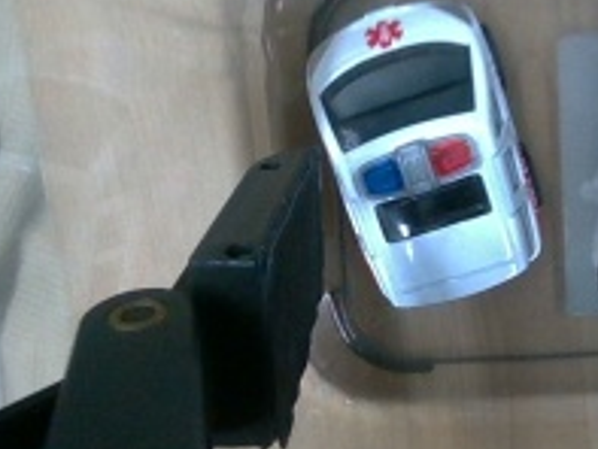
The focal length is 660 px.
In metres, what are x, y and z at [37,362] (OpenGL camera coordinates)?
(-0.070, -0.037, -0.195)

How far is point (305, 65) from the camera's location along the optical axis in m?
0.160

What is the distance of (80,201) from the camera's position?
0.179 m

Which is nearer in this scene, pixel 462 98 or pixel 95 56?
pixel 462 98

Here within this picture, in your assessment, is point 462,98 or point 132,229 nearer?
point 462,98

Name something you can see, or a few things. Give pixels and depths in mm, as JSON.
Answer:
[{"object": "toy car", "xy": [426, 153], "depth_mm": 131}]

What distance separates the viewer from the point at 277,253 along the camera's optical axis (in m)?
0.081

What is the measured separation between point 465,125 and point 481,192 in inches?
0.55

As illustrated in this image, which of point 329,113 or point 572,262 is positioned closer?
point 329,113

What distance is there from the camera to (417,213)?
0.439 ft

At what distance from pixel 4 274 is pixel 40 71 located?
2.19 inches

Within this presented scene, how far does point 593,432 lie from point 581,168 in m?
0.074

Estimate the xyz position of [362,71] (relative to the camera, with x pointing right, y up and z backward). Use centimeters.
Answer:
(1.3, 3.2, -13.5)

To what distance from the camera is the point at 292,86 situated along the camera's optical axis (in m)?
0.162

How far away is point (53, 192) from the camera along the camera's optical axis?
0.591 feet

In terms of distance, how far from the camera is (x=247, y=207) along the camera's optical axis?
8.9 centimetres

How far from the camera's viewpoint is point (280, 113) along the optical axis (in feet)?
0.539

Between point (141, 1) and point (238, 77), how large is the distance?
29mm
